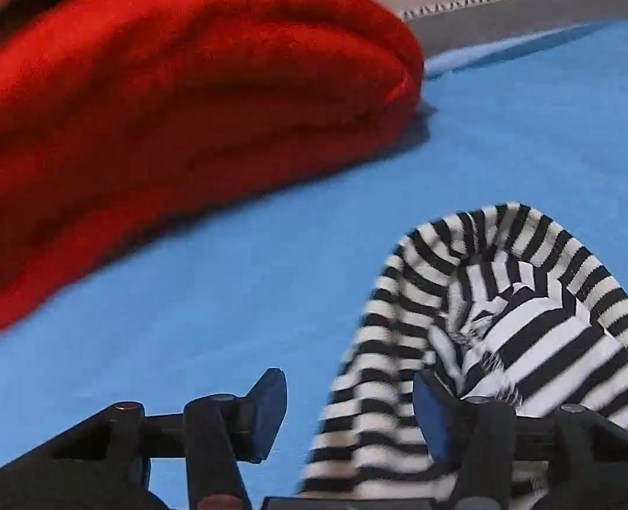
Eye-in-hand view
- In this picture, how far from the camera is the folded red blanket at pixel (158, 115)? If it isn't there, say "null".
- 0.310 meters
